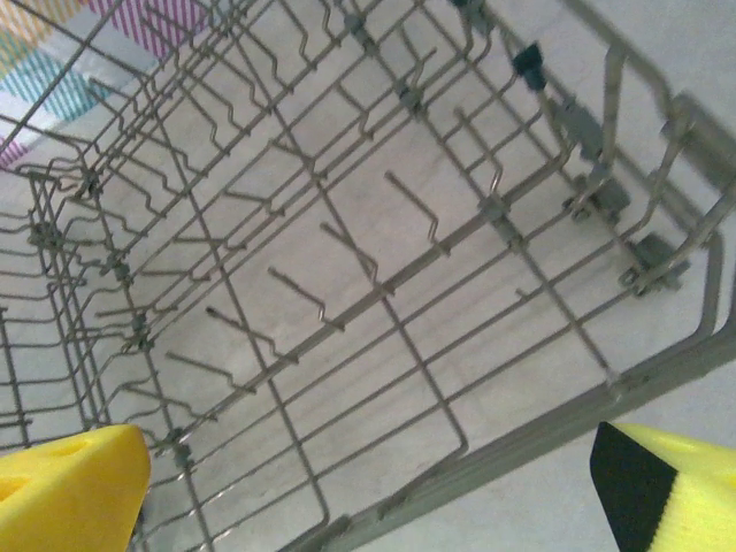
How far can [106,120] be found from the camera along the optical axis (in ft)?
1.796

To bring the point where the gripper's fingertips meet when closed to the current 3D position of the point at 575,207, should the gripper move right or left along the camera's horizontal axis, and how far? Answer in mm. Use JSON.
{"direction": "right", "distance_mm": 121}

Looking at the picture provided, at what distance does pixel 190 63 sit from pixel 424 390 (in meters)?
0.421

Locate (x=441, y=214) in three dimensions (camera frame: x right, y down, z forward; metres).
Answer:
(0.057, -0.046, 0.326)

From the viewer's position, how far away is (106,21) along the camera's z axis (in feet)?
1.457

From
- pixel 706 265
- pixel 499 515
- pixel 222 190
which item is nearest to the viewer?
pixel 706 265

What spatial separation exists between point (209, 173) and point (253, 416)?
0.778 ft

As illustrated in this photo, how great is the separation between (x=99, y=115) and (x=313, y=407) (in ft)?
1.527

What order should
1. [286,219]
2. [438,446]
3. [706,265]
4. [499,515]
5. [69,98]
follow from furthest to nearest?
[69,98] → [286,219] → [438,446] → [499,515] → [706,265]

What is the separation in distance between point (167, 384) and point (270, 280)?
15.2 cm

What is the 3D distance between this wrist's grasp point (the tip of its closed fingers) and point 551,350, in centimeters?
22.0

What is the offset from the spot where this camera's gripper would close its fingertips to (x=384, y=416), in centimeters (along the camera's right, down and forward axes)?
(1.4, 6.5, 23.0)

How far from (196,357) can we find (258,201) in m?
0.155

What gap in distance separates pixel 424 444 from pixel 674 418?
0.482 feet

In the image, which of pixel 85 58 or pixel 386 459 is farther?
pixel 85 58

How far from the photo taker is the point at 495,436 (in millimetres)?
286

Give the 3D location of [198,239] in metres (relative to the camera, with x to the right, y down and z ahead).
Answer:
(-0.159, -0.037, 0.436)

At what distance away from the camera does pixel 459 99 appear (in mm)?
332

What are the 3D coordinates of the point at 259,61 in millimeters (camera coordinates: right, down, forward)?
(-100, -209, 436)

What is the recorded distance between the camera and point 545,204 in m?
0.293

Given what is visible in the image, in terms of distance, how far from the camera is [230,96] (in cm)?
44.7

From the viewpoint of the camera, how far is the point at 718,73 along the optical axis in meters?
0.260

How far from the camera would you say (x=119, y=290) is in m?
0.480

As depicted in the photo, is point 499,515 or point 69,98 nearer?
point 499,515

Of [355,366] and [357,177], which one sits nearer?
[355,366]

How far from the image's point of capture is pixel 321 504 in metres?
0.331

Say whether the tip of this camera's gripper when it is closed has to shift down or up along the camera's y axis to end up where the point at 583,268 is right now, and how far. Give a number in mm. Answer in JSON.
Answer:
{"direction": "up", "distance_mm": 41}
